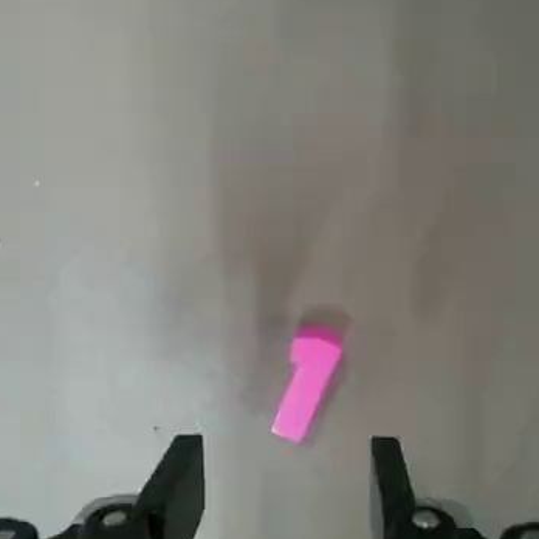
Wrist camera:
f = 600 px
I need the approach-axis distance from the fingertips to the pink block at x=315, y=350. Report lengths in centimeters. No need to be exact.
4 cm.
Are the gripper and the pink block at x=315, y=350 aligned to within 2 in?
Yes.
